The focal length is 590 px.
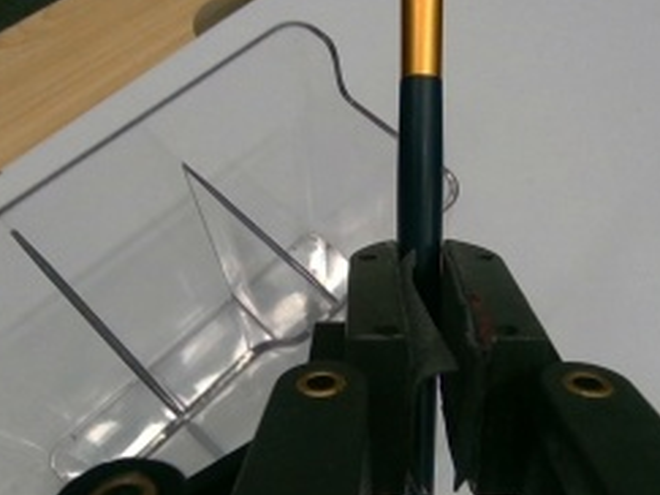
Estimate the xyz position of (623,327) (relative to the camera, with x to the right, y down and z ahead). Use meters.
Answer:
(0.111, 0.030, 0.217)

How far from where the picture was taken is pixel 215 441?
0.643 ft

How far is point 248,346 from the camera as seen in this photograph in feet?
0.699

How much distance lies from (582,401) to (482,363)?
1.3 centimetres

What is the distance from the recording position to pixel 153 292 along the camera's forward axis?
185 millimetres

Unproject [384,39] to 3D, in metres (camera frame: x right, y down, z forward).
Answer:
(0.027, -0.102, 0.292)

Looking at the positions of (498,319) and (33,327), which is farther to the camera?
(33,327)

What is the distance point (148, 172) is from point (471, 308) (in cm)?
9.9

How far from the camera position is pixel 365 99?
27.3cm

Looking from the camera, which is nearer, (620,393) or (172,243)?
(620,393)

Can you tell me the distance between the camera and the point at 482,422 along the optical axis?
0.071m

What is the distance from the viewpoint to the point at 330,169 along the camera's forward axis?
18.2 centimetres

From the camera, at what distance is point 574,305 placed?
0.221 m

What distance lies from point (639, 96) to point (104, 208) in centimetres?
24.7

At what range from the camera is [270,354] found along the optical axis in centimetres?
21.1

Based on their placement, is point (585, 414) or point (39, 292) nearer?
point (585, 414)

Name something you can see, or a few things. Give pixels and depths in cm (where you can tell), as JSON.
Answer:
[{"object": "pencil", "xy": [419, 142], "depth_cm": 9.1}, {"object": "glossy clear plastic organizer", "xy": [58, 346]}]
